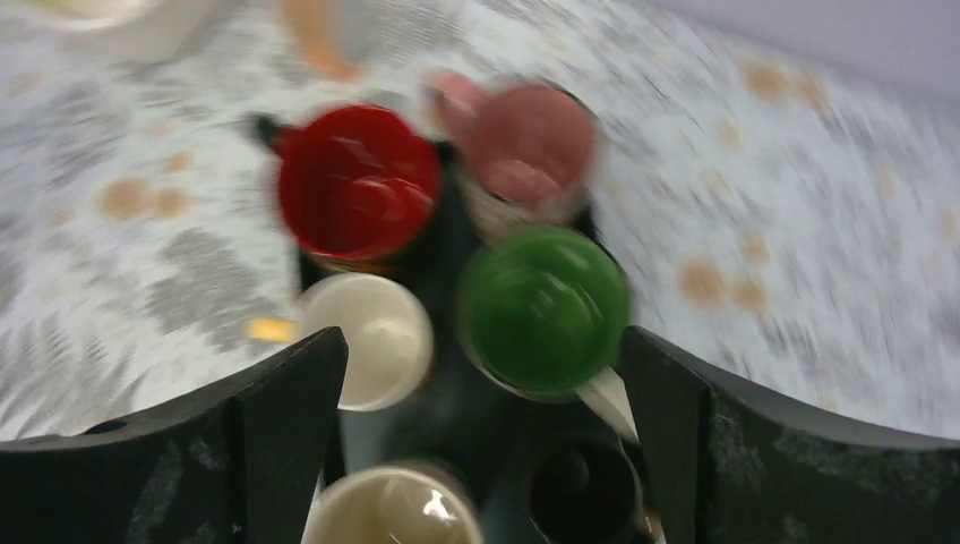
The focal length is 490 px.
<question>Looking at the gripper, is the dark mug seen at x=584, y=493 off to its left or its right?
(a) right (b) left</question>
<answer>a</answer>
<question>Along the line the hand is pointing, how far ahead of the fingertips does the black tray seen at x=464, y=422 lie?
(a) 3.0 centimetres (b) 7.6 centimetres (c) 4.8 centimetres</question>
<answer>b</answer>
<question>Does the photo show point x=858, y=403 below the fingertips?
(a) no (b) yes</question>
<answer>b</answer>
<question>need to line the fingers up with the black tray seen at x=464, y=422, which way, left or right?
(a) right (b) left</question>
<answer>b</answer>
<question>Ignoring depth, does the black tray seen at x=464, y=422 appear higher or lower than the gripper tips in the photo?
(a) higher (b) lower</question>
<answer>b</answer>
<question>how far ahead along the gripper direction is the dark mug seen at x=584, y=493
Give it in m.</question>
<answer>0.012 metres.</answer>
